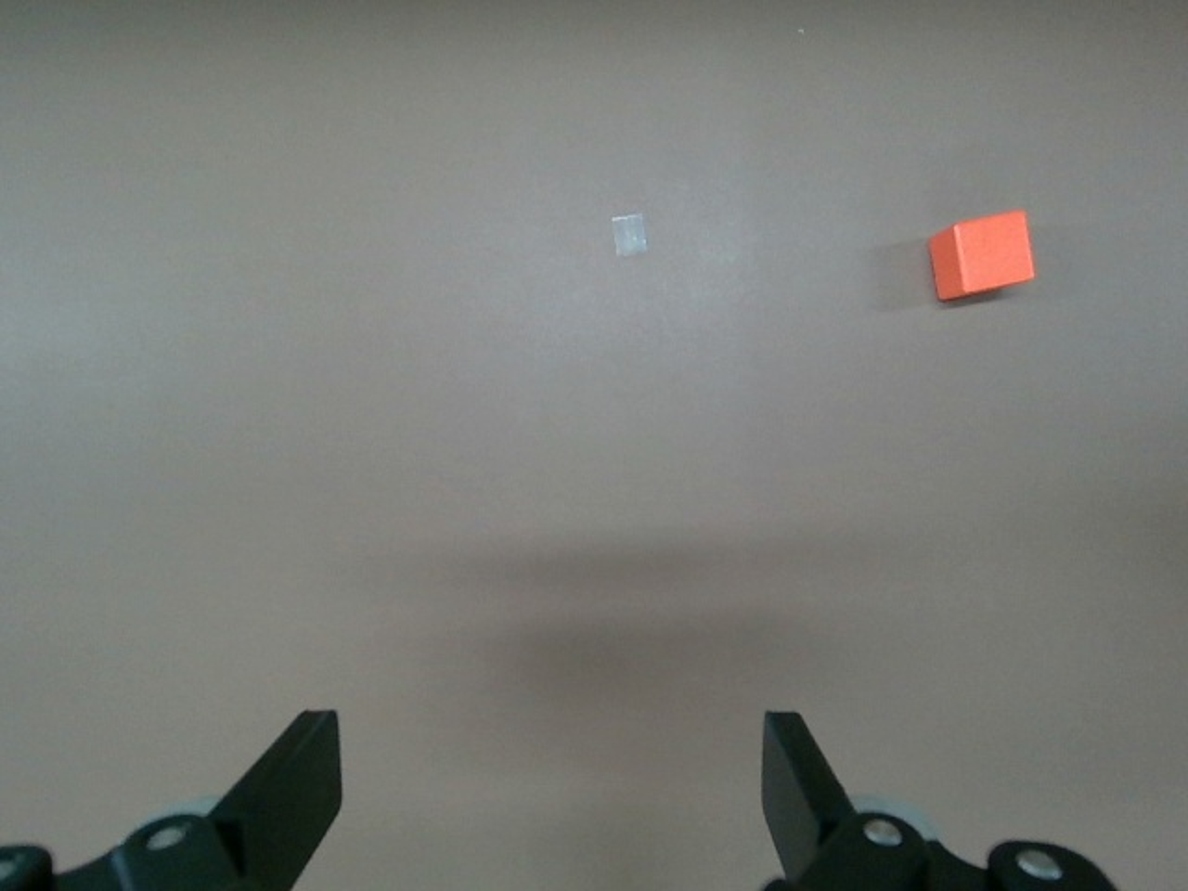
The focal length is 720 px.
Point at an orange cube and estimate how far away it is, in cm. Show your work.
Pixel: (979, 255)
Edges: (975, 220), (989, 288)
Apparent size = √((989 − 975)² + (288 − 220)²) = 69 px
Real size ≈ 4.8 cm
Distance from the camera = focal length × real size / apparent size = 720 × 4.8 / 69 = 50.1 cm
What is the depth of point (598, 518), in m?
0.58
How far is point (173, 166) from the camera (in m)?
0.57
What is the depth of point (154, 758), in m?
0.63
